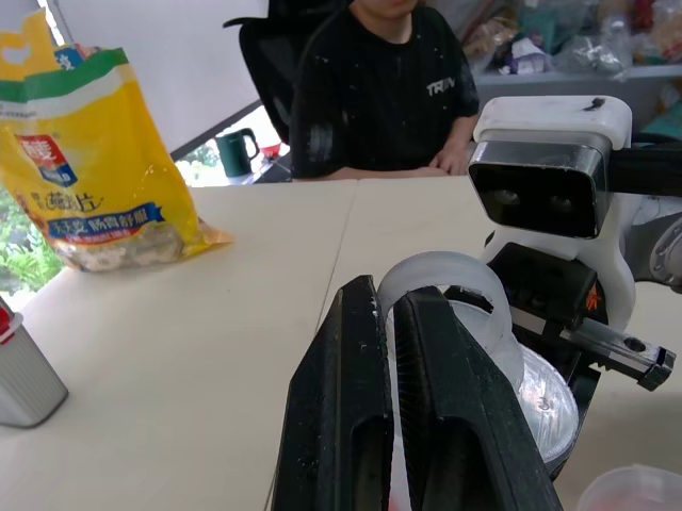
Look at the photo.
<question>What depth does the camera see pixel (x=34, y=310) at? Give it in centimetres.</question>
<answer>About 47.3 cm.</answer>
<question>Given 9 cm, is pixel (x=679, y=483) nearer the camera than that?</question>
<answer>no</answer>
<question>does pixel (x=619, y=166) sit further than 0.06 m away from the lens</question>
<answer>yes</answer>
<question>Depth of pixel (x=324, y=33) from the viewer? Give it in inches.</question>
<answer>32.7 in or so.</answer>
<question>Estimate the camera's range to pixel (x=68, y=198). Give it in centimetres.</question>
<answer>Maybe 43.9 cm.</answer>
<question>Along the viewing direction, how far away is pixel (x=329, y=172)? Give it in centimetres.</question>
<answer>Pixel (x=329, y=172) sits about 88.1 cm away.</answer>
